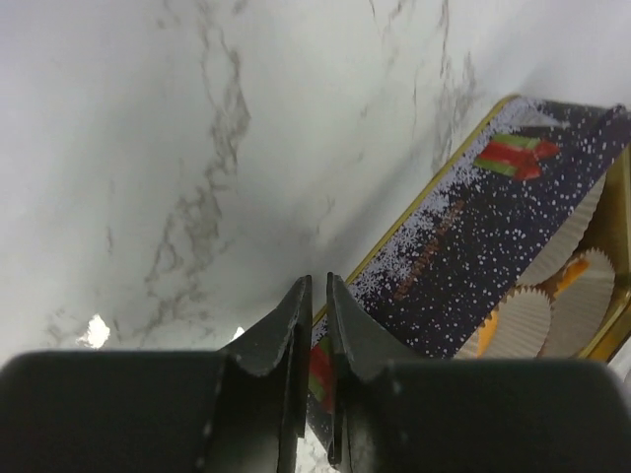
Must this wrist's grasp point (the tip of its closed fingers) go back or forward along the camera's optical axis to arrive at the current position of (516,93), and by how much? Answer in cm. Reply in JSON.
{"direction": "forward", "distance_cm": 2.5}

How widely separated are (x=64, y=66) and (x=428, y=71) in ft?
0.380

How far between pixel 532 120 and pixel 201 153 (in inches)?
5.06

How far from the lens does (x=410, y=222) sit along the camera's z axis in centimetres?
16.1

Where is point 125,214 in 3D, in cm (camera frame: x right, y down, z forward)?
(-5.4, -0.6, 10.7)

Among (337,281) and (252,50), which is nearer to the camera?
(252,50)

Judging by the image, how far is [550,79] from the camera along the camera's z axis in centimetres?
18.4

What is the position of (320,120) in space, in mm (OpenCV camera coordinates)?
(0, -39, 128)

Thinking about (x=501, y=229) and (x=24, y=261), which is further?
(x=501, y=229)

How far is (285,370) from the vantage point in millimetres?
83

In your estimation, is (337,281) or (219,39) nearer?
(219,39)

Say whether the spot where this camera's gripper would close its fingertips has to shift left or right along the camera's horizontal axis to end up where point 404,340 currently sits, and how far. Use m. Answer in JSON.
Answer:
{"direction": "right", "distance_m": 0.031}

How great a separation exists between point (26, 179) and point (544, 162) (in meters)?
0.161

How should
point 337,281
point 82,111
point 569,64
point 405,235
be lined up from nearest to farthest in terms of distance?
point 82,111
point 337,281
point 405,235
point 569,64

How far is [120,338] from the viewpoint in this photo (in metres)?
0.120

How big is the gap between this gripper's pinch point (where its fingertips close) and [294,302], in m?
0.035

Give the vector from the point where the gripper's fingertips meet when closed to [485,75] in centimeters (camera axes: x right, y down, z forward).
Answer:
(7.0, -8.6, 1.1)

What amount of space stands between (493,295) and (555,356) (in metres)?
0.137

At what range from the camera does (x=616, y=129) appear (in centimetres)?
13.4

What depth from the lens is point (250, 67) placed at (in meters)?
0.109

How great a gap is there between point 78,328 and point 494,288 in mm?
131

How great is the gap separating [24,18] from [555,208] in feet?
0.514

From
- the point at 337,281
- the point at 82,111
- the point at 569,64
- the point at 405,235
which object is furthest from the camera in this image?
the point at 569,64

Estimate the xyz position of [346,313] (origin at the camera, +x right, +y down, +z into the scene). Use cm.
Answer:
(0.7, 2.0, 10.3)

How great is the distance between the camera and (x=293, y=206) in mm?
135

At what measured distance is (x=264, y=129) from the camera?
119 mm

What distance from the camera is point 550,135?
145 millimetres
